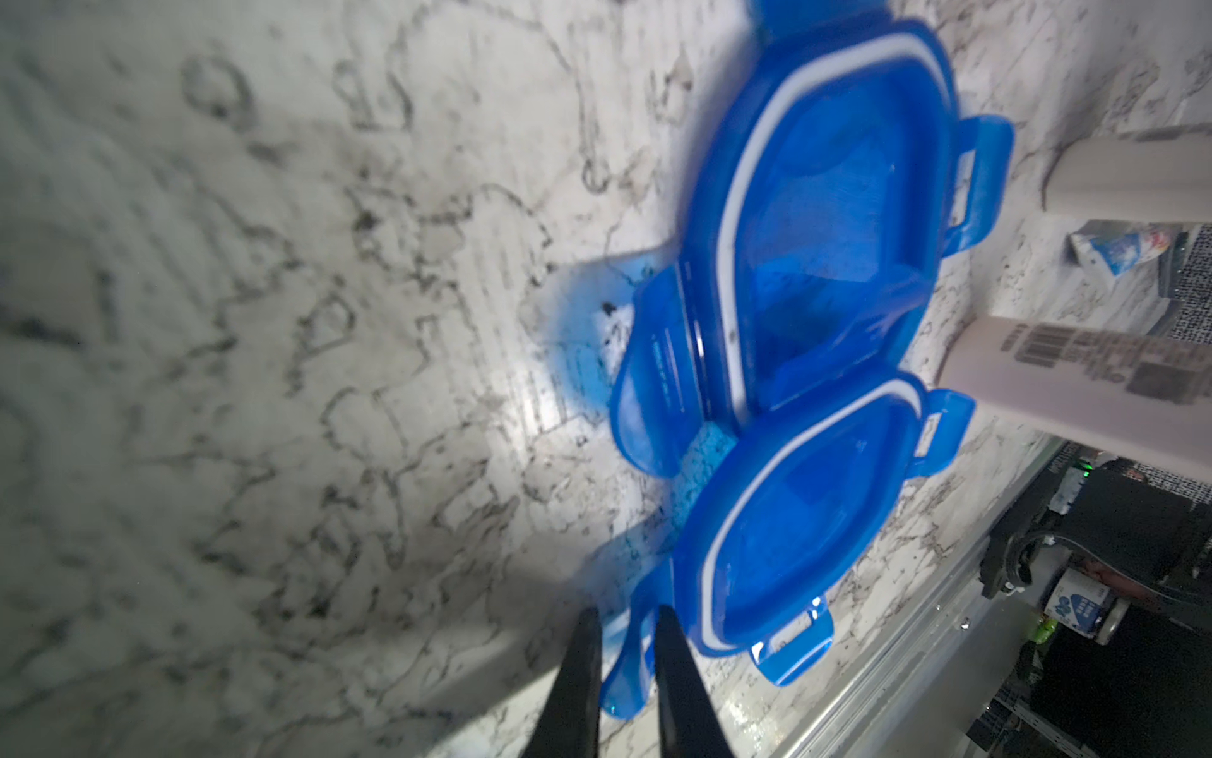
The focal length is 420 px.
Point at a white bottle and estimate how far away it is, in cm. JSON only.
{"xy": [1113, 390], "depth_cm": 12.1}
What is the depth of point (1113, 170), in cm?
14.4
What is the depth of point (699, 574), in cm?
8.3
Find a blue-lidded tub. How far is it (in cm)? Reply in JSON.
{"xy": [772, 333], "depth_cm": 8.5}
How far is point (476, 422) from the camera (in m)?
0.063
